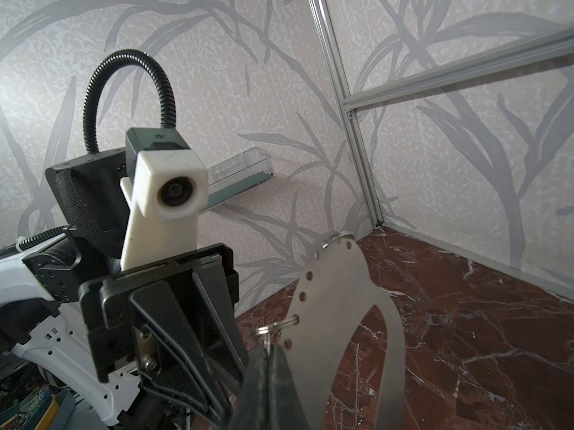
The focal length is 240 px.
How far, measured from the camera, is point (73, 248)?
0.679 feet

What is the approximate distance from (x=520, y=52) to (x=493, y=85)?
0.07 m

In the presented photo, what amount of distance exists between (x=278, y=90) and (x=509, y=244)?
2.120 ft

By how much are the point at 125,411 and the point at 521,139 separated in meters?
0.79

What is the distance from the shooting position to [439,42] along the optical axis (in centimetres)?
48.7

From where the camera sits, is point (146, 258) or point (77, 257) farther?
point (77, 257)

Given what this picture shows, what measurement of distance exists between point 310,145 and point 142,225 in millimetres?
692

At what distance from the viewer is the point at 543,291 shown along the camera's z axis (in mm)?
483

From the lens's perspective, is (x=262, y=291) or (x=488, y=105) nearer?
(x=488, y=105)

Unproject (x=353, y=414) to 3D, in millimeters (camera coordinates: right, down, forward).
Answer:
(109, 313, 414)

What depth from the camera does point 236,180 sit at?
599 mm

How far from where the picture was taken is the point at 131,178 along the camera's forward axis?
12.6cm

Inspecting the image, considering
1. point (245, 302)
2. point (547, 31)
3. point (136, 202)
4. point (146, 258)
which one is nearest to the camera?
point (136, 202)

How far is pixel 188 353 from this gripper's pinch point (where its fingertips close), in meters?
0.05

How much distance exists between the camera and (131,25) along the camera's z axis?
1.777ft

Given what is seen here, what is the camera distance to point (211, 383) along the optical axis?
109mm

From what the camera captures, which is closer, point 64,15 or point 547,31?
point 547,31

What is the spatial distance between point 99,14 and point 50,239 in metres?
0.56

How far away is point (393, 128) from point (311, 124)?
22.9 centimetres

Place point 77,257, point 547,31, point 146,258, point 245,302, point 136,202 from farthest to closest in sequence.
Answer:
point 245,302 > point 547,31 > point 77,257 > point 146,258 > point 136,202

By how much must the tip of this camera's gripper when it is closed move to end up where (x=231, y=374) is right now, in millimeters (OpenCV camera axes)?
(-22, 33, 40)

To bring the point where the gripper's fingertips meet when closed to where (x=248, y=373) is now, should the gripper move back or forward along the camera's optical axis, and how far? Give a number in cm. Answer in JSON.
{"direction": "back", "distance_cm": 2.0}

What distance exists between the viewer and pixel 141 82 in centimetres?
57.3

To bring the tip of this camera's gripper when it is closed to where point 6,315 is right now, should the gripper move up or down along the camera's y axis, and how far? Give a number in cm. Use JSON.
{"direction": "down", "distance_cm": 7.6}

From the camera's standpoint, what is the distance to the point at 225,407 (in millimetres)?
104

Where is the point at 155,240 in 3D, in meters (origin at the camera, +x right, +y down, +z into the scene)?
(-0.084, 0.015, 0.147)

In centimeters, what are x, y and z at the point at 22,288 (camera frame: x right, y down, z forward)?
(-28.5, 7.5, 23.4)
